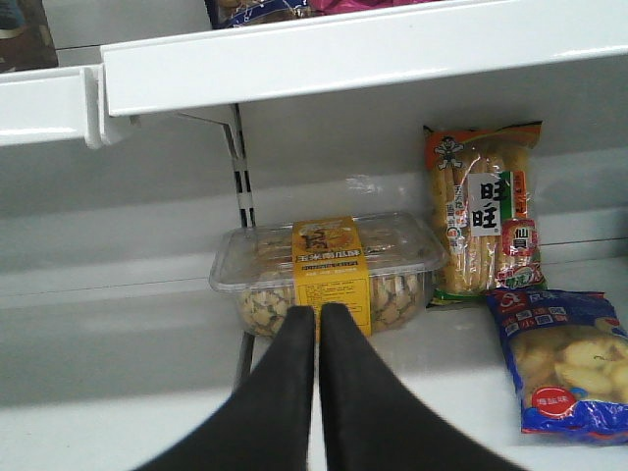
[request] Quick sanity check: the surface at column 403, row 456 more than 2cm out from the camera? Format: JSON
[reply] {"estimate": true}
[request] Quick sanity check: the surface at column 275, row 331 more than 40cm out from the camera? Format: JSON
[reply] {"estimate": true}
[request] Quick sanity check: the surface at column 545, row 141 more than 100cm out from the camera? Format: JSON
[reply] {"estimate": false}
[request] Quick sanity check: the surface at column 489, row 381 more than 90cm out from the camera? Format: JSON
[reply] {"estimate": false}
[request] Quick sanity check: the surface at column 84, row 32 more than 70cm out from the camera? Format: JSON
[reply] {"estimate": false}
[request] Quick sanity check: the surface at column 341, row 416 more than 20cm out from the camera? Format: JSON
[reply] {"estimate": false}
